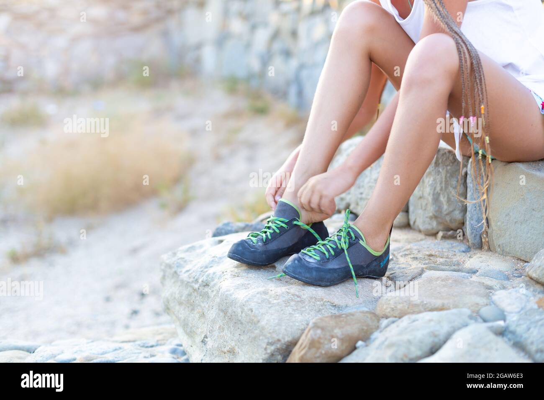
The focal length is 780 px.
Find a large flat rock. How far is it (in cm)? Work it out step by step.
Location: (246, 303)
Opposite edges: (164, 297), (373, 308)
Span in pixels = sqrt((373 - 164)^2 + (308 - 297)^2) = 209 px
True span: about 42.2 cm
Distance from the camera = focal length * true span / span in pixels = 780 * 42.2 / 209 = 157.5 cm
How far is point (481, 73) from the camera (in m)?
1.47
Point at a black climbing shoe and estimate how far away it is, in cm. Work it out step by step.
Location: (338, 260)
Opposite edges: (284, 268), (388, 251)
Span in pixels = sqrt((388 - 284)^2 + (268 - 251)^2) = 105 px
True span: about 21.1 cm
Distance from the camera = focal length * true span / span in pixels = 780 * 21.1 / 105 = 156.7 cm
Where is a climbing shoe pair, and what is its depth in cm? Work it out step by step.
Location: (311, 250)
Opposite edges: (235, 242), (388, 262)
Span in pixels = sqrt((388 - 235)^2 + (262 - 242)^2) = 154 px
True span: about 31.1 cm
Distance from the camera = focal length * true span / span in pixels = 780 * 31.1 / 154 = 157.5 cm
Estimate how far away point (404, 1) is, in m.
1.74
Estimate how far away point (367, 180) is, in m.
2.17
